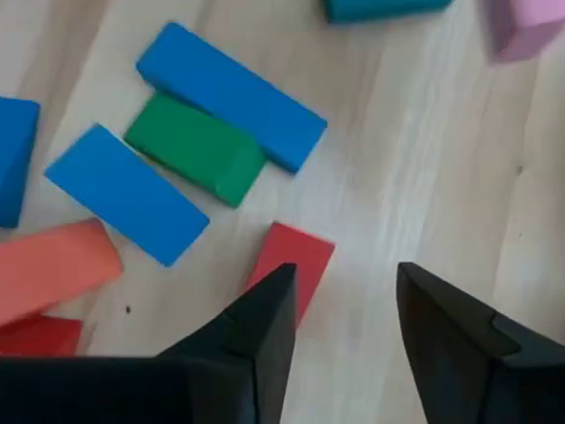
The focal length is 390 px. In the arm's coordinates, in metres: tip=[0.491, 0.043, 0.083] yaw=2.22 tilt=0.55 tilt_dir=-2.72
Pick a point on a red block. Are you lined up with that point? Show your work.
Red block: at (298, 249)
Spot straight below the gripper: (315, 276)
Gap right in the picture ≈ -0.007 m
Gap up in the picture ≈ 0.012 m
Picture right, in the arm's axes = (cos(yaw), sin(yaw)) = (cos(2.22), sin(2.22)) = (-0.605, 0.797)
Picture up, in the arm's axes = (-sin(yaw), cos(yaw)) = (-0.797, -0.605)
Move = gap right · picture right + gap up · picture up = -0.007 · (-0.605, 0.797) + 0.012 · (-0.797, -0.605) = (-0.005, -0.013) m
Goal = tip + move = (0.491, 0.043) + (-0.005, -0.013) = (0.486, 0.030) m
Length of the move = √((-0.005)² + (-0.013)²) = 0.014 m
Lined up (within 0.02 m)? 0.014 < 0.02, so yes
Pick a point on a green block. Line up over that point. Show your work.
Green block: at (195, 146)
Spot straight below the gripper: (315, 276)
Gap right in the picture ≈ -0.054 m
Gap up in the picture ≈ 0.058 m
Picture right, in the arm's axes = (cos(yaw), sin(yaw)) = (cos(2.22), sin(2.22)) = (-0.605, 0.797)
Picture up, in the arm's axes = (-sin(yaw), cos(yaw)) = (-0.797, -0.605)
Move = gap right · picture right + gap up · picture up = -0.054 · (-0.605, 0.797) + 0.058 · (-0.797, -0.605) = (-0.014, -0.078) m
Goal = tip + move = (0.491, 0.043) + (-0.014, -0.078) = (0.477, -0.035) m
Length of the move = √((-0.014)² + (-0.078)²) = 0.079 m
Already lined up (within 0.02 m)? 0.079 ≥ 0.02, so no
